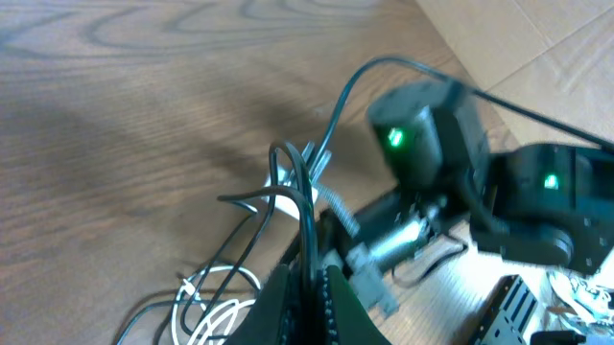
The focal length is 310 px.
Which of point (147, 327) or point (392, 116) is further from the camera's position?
point (147, 327)

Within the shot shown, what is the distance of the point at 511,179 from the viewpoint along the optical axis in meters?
0.228

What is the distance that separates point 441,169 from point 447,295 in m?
0.367

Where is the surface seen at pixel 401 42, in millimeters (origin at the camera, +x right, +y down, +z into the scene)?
(222, -314, 747)

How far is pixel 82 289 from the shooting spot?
0.967 ft

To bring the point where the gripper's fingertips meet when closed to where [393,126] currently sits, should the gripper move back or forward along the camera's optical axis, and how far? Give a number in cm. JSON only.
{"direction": "forward", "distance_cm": 11.6}

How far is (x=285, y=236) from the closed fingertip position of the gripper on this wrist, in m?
0.322

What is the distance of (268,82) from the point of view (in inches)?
19.86

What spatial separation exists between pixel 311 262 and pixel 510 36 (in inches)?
34.62

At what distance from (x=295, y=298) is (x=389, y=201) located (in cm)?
19.1

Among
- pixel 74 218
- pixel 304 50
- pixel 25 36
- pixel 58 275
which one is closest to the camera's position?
pixel 58 275

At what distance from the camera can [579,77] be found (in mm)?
672

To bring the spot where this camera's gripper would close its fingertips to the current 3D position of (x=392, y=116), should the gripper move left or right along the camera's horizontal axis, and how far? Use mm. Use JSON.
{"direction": "right", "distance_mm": 59}

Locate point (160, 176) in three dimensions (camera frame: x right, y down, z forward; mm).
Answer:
(-176, 4, 369)

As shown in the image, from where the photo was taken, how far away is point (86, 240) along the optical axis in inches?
12.26

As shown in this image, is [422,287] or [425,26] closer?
[422,287]

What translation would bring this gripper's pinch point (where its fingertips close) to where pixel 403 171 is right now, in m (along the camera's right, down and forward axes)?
(0.070, -0.035, 0.134)

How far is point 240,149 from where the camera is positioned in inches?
17.05

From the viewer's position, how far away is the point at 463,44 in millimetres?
816

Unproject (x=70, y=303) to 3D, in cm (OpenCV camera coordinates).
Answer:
(-22.2, 12.1, 28.7)

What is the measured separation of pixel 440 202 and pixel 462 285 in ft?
1.199

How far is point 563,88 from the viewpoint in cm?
69.9

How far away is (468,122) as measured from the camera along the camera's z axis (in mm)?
201

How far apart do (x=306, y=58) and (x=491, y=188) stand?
423 mm

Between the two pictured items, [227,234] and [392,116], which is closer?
[392,116]

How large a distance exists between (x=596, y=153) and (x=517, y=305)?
0.434 m

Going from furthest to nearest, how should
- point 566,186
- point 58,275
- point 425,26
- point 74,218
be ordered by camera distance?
point 425,26, point 74,218, point 58,275, point 566,186
